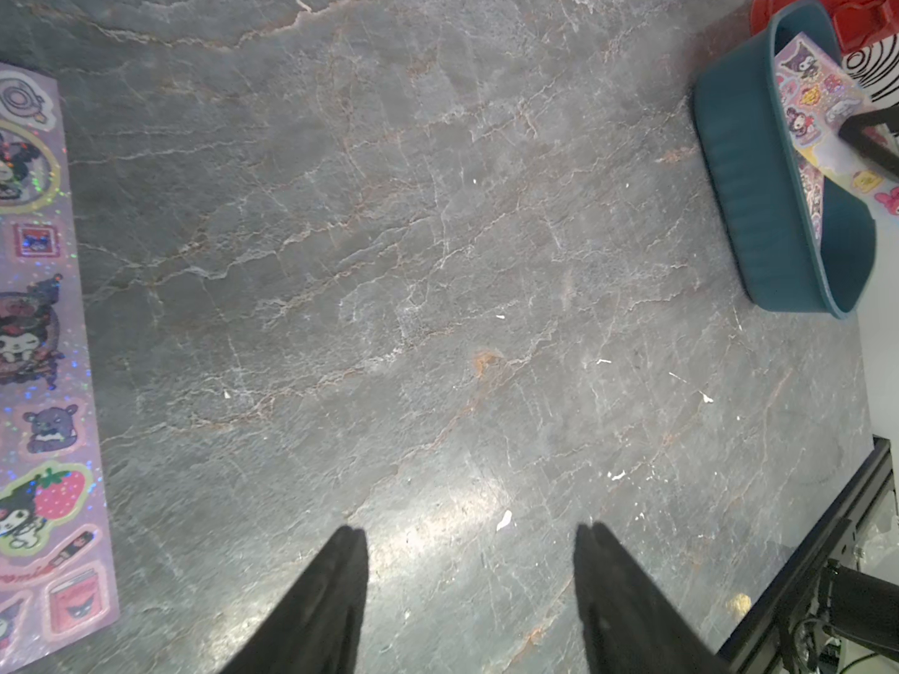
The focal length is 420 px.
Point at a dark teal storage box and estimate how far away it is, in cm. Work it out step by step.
Position in the image: (801, 278)
Endpoints: (756, 34), (813, 311)
Size in the image = sqrt((813 - 756)**2 + (311 - 34)**2) = 283 px
Real size ~ 21.0 cm
Depth = focal length * real size / size in the image = 420 * 21.0 / 283 = 31.2 cm
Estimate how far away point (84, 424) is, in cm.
13.6
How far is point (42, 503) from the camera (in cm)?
12.9
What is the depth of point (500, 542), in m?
0.226
